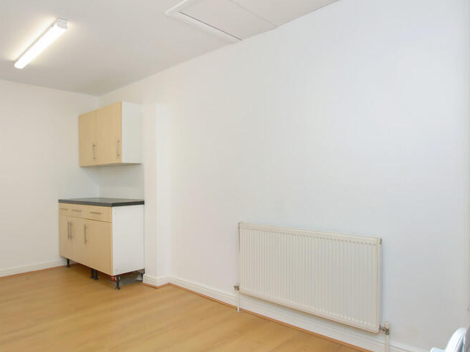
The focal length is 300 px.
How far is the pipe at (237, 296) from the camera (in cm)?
270.4
